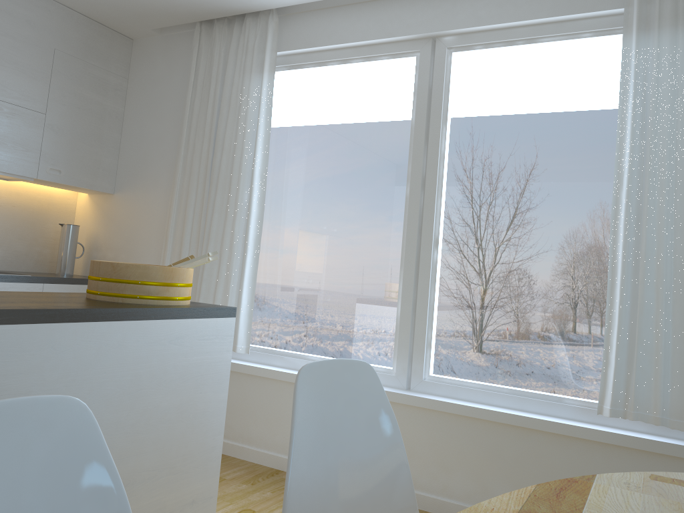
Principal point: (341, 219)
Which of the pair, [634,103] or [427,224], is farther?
[427,224]

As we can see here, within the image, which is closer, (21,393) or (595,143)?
(21,393)

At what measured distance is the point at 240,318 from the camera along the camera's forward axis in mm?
3460

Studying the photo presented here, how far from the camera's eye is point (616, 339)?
252cm

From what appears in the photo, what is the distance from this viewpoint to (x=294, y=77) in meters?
3.73

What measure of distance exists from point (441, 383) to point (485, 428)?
0.31 m

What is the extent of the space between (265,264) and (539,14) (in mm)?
2080

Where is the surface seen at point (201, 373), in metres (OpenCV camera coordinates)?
(-0.51, 0.56, 2.16)

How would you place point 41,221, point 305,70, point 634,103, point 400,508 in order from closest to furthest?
point 400,508, point 634,103, point 305,70, point 41,221

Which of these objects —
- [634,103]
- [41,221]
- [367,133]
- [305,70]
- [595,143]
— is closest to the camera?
[634,103]

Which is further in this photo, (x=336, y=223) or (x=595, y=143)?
(x=336, y=223)

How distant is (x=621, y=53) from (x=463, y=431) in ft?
6.48

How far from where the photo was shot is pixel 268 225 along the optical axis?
12.1 ft

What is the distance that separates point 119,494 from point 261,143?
2.85m

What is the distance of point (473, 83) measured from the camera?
3165 mm

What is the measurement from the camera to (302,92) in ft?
12.1

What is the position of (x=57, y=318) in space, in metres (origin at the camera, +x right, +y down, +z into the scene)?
(-0.79, 0.27, 1.64)

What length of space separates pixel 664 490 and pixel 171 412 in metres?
1.50

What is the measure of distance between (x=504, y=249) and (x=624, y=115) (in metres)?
0.83

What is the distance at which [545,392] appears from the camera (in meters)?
2.80

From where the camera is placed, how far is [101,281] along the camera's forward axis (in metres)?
2.09

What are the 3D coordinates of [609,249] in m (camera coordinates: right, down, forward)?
(1.20, 0.14, 2.64)

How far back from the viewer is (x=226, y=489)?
2.95 meters
